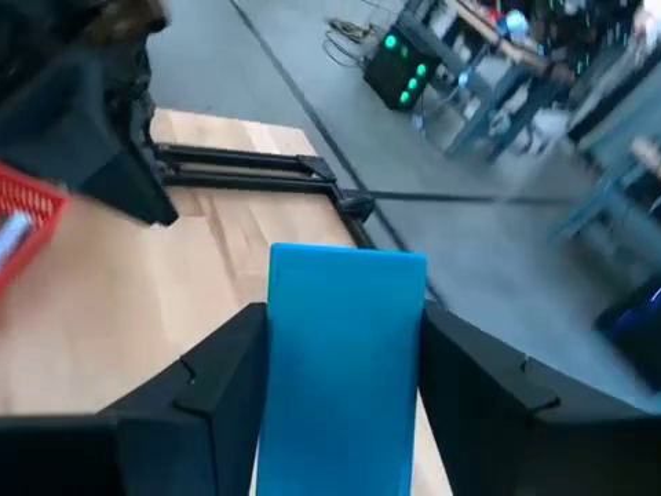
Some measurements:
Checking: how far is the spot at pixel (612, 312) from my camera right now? ~2762mm
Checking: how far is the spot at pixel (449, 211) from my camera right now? ~2910mm
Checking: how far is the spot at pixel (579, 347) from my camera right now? ~2529mm
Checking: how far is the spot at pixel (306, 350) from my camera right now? ~97mm
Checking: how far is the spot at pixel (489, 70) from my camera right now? ~3556mm
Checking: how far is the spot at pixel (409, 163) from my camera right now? ~3125mm
